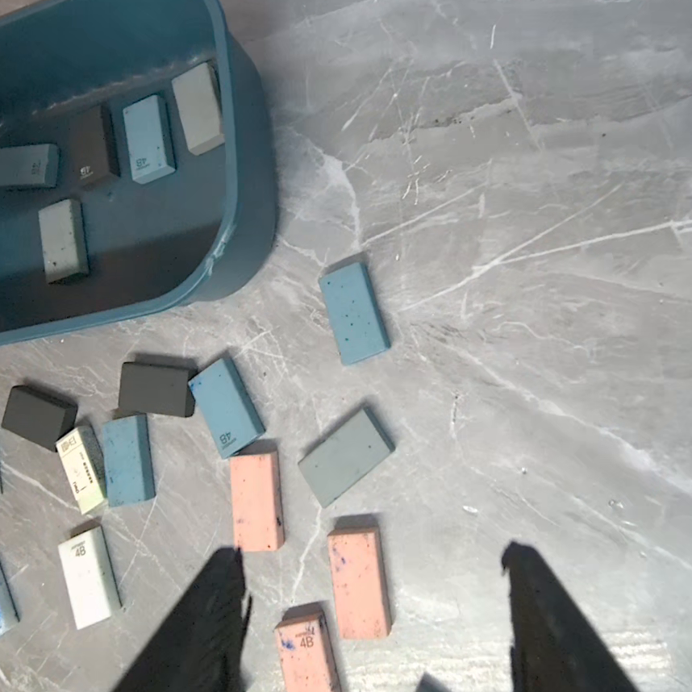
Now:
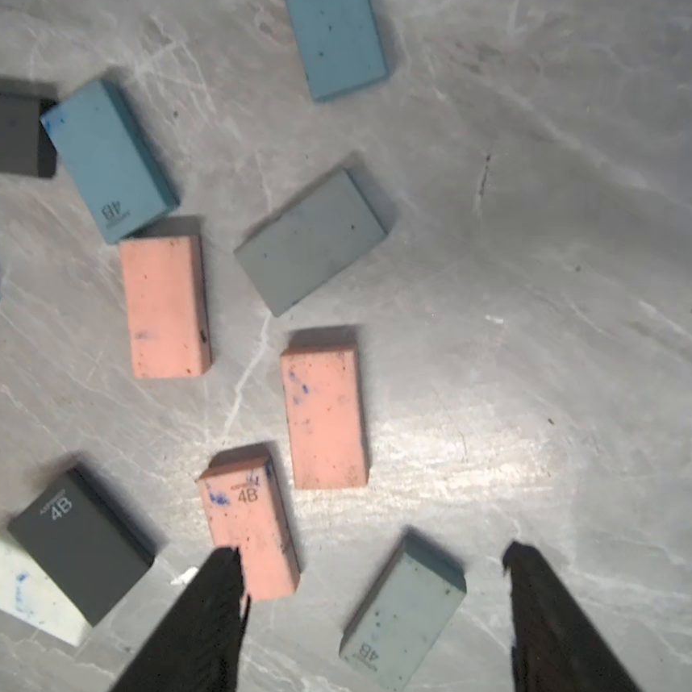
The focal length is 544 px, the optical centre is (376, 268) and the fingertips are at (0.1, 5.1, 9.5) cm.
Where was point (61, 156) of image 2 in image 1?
[198, 403]
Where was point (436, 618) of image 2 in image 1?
out of view
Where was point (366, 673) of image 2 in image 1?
out of view
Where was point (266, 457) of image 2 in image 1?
[320, 613]
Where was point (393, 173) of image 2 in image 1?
[396, 408]
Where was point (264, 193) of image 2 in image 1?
[317, 422]
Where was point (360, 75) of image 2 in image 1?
[370, 351]
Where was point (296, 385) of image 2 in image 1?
[337, 558]
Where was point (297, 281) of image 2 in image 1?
[337, 483]
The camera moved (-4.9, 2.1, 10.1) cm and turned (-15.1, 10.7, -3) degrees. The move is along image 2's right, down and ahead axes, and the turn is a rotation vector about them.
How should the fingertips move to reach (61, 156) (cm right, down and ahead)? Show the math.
Match in image 1: (198, 403)
Lens distortion: small, but non-square pixels can throw off triangulation
Estimated depth ~ 17.8 cm
Right of the camera ~ -10.3 cm
Down from the camera ~ -3.4 cm
Offset = (right, down, depth) - fingertips = (-10.3, -3.4, 17.8) - (0.1, 5.1, 9.5) = (-10.4, -8.5, 8.3) cm
Between the fingers? no
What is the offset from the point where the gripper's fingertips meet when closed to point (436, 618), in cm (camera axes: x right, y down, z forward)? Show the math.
Match in image 1: out of view, so can't triangulate
Estimated depth ~ 18.6 cm
Right of the camera ~ 2.1 cm
Down from the camera ~ 11.2 cm
Offset = (right, down, depth) - fingertips = (2.1, 11.2, 18.6) - (0.1, 5.1, 9.5) = (2.0, 6.1, 9.1) cm
Between the fingers? no
